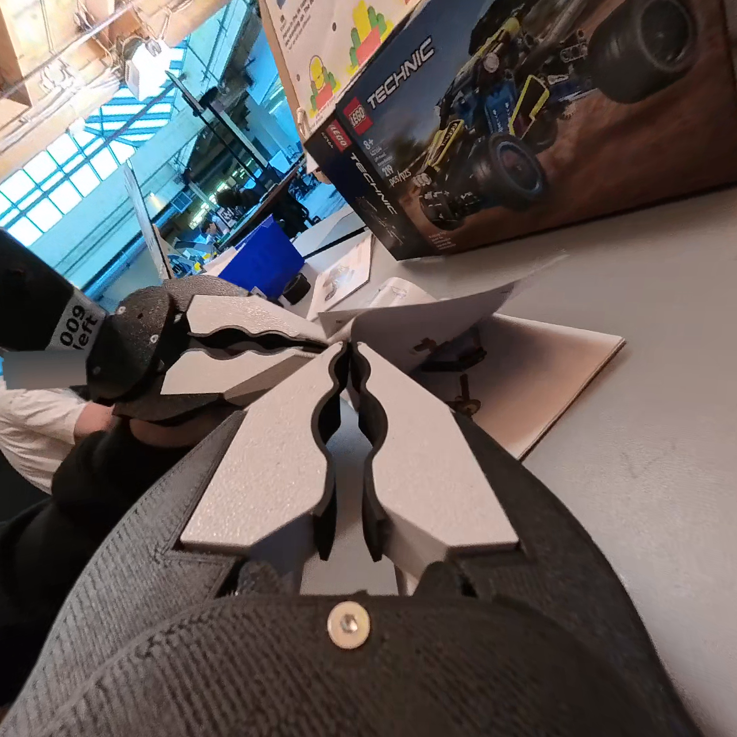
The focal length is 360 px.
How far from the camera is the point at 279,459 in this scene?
0.079 m

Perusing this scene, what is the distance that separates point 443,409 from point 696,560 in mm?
82

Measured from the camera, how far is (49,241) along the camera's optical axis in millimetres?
4678

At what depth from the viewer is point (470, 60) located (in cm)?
18.8

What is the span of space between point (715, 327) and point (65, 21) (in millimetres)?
6130

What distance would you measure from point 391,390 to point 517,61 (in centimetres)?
18.1

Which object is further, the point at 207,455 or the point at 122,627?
the point at 207,455

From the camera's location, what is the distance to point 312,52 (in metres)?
0.398

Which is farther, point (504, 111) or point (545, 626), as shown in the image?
point (504, 111)

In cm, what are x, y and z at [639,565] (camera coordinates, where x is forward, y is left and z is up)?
(10.9, -8.0, -5.9)

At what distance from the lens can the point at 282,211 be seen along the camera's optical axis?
3.486 meters

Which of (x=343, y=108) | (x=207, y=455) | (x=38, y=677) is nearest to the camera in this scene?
(x=38, y=677)

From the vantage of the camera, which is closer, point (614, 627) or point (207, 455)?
point (614, 627)

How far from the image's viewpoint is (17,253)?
0.505 feet

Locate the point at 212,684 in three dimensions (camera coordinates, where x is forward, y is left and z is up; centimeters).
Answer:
(4.2, 1.9, -3.9)

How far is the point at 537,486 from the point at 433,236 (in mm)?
269

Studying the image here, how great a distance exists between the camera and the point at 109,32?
414.9cm

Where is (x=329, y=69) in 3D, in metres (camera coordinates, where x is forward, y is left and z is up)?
(0.388, 0.043, 0.320)

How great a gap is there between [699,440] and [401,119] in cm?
23.2

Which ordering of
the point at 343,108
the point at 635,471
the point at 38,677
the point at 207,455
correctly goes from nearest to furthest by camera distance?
the point at 38,677, the point at 207,455, the point at 635,471, the point at 343,108

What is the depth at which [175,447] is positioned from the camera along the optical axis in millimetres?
239

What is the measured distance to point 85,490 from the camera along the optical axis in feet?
0.831

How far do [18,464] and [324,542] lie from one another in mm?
1493
